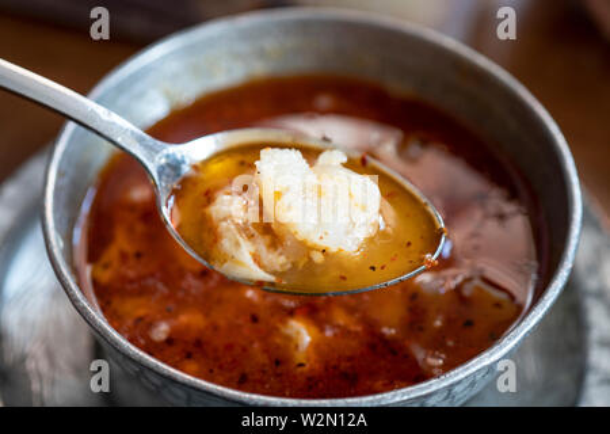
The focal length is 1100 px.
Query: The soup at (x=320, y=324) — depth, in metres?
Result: 0.271 m
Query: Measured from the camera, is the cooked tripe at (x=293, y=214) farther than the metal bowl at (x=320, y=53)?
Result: no
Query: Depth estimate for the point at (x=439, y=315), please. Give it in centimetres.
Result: 27.2 cm
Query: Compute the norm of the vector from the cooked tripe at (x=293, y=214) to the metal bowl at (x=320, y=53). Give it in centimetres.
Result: 8.8 cm
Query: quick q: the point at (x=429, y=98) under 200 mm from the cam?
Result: no
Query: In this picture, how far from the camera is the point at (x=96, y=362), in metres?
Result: 0.280 m
